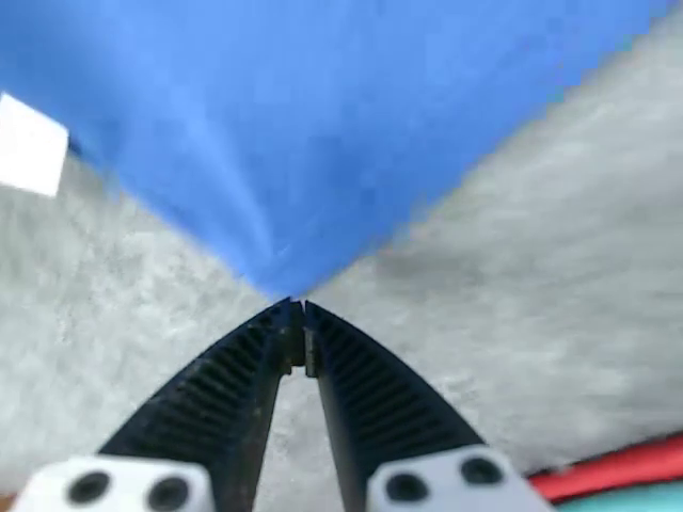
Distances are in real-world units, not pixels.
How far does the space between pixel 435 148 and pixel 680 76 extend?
0.057m

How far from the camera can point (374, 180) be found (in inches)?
5.27

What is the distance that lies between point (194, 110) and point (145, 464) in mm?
87

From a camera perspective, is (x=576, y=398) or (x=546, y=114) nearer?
(x=546, y=114)

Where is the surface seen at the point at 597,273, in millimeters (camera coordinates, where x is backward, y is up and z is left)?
(-145, -7, -78)

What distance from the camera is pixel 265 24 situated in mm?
112

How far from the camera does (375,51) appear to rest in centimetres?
11.4

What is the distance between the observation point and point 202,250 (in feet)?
0.510

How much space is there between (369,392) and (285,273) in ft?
0.218

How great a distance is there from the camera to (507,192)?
132 millimetres

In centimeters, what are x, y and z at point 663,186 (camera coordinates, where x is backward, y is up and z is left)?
(-12.7, 1.6, -8.5)

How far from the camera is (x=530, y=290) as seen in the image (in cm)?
15.1

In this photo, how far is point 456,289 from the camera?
15.3 centimetres

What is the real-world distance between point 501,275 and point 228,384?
3.54 inches

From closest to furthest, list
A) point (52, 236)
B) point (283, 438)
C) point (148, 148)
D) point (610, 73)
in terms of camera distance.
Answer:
1. point (610, 73)
2. point (148, 148)
3. point (52, 236)
4. point (283, 438)

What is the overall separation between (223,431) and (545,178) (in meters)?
0.100

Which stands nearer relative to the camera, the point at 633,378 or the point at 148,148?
the point at 148,148

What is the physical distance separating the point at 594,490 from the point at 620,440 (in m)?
0.023

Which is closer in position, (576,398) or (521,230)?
(521,230)

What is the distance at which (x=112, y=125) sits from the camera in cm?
13.2

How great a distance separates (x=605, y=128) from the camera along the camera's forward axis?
119 millimetres

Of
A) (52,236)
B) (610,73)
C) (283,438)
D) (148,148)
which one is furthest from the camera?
(283,438)

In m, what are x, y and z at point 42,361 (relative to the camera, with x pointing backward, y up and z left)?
(-0.199, -0.046, 0.120)
